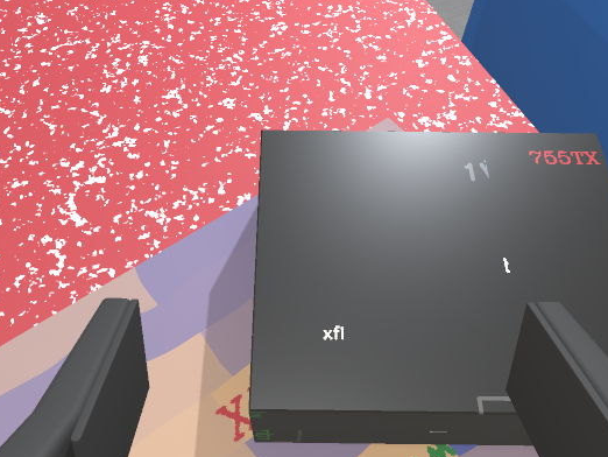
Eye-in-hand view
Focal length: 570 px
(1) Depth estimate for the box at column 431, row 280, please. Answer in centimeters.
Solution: Roughly 27.2 centimeters
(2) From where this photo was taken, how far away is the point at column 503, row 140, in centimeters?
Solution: Roughly 32.1 centimeters
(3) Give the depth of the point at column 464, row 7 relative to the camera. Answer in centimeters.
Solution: Roughly 145.3 centimeters
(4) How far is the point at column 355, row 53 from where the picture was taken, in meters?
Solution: Roughly 0.447 meters
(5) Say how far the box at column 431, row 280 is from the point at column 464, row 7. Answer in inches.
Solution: Roughly 53.5 inches
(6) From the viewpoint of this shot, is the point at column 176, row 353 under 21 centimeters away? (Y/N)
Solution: N
